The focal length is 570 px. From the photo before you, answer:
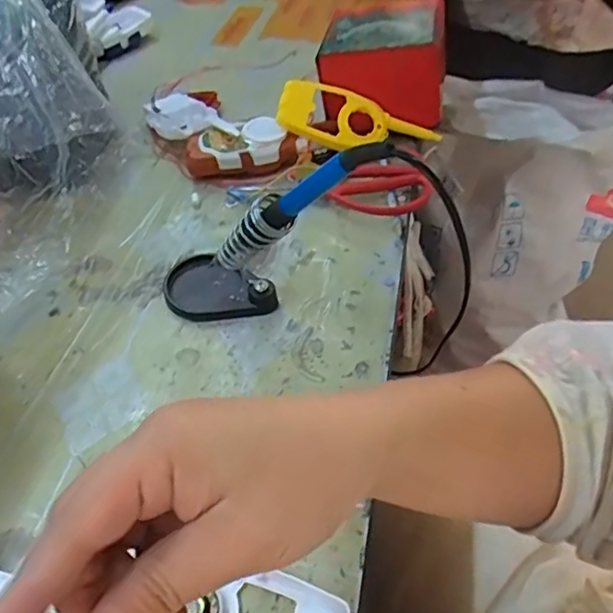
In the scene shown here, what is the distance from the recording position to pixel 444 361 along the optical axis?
41.06 inches

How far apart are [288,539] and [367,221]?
1.206ft

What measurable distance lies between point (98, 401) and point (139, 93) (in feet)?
1.500

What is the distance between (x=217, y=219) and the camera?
1.754 feet

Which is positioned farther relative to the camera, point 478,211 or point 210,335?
point 478,211

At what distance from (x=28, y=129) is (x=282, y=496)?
36.7 cm

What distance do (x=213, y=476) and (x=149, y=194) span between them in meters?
0.431

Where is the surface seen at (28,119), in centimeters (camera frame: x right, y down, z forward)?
(-20.7, -13.9, 42.5)

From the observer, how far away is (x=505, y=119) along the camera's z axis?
2.727 ft

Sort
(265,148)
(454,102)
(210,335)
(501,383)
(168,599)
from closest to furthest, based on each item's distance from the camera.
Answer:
1. (168,599)
2. (501,383)
3. (210,335)
4. (265,148)
5. (454,102)

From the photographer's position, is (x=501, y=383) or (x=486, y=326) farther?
(x=486, y=326)

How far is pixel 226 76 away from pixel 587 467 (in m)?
0.642

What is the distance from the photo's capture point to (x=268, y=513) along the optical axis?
182 millimetres

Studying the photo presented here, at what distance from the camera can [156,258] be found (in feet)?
1.668

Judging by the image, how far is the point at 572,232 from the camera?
42.10 inches

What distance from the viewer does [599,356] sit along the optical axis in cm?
29.9

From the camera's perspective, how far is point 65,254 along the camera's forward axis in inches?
18.78

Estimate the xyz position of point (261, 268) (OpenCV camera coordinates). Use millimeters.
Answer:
(-39, -33, 493)

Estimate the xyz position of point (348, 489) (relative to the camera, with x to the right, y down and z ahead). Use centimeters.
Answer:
(1.5, 6.4, 20.1)

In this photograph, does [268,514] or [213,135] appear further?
[213,135]

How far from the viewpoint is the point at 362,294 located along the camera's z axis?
0.465 m

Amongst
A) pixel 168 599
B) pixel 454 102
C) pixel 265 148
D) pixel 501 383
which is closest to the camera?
pixel 168 599

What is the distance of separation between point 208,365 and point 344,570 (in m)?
0.176
